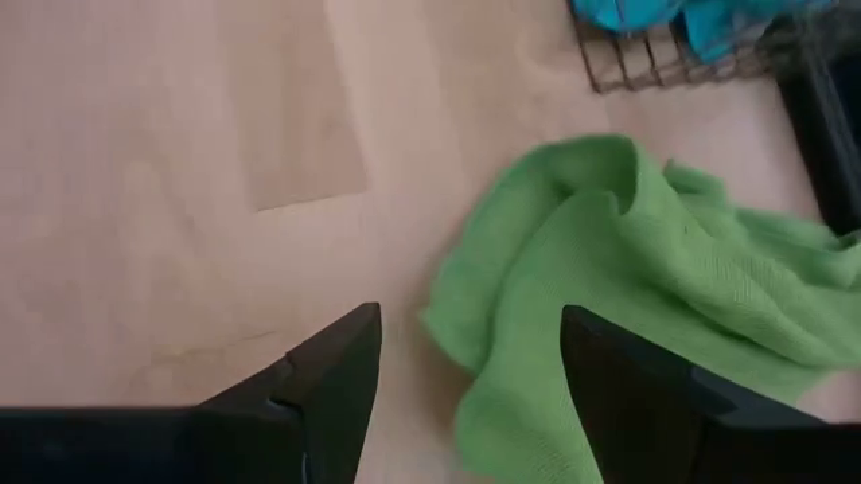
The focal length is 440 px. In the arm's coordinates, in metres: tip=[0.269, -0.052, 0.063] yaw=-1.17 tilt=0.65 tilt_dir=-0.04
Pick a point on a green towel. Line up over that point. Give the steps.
Green towel: pixel (620, 237)
Going straight down, the gripper lands at: (400, 326)
Gap right in the image ≈ 0.074 m
Gap up in the image ≈ 0.034 m
Image right, in the arm's axes = (cos(yaw), sin(yaw)) = (cos(-1.17), sin(-1.17)) = (0.390, -0.921)
Image up, in the arm's axes = (-sin(yaw), cos(yaw)) = (0.921, 0.390)
Move = gap right * image right + gap up * image up = 0.074 * (0.390, -0.921) + 0.034 * (0.921, 0.390) = (0.060, -0.055) m
New position = tip + move = (0.269, -0.052) + (0.060, -0.055) = (0.329, -0.107) m
Distance to move = sqrt(0.060^2 + (-0.055)^2) = 0.081 m
Lined up already (within 0.02 m)? 0.081 >= 0.02, so no
